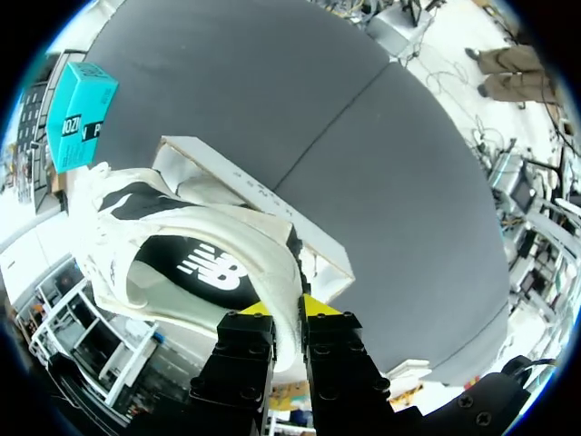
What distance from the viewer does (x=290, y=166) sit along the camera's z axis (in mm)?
326

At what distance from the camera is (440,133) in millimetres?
269

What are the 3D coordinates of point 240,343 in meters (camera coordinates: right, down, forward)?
(-0.022, 0.053, 0.070)

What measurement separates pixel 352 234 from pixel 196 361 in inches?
124.67

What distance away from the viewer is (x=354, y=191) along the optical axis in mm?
332

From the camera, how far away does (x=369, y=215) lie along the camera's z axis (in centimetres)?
34.5

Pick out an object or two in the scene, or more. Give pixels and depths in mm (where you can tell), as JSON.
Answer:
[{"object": "shoe", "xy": [182, 262]}, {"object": "white shoebox", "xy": [263, 195], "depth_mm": 301}]

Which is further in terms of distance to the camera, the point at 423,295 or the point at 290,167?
the point at 423,295

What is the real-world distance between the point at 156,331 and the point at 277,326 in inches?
120.82

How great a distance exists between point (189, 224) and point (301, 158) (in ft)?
0.857

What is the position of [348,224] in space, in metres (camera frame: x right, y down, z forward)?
(0.109, 0.003, 0.355)

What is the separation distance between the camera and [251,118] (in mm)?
299

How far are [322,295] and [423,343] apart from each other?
605 millimetres

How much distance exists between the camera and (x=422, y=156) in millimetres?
293

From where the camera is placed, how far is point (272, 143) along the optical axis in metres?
0.314

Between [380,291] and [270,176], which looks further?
[380,291]

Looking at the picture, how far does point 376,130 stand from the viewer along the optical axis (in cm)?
28.8

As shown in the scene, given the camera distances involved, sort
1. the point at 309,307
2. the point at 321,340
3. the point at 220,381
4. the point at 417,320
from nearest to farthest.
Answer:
the point at 220,381 → the point at 321,340 → the point at 309,307 → the point at 417,320
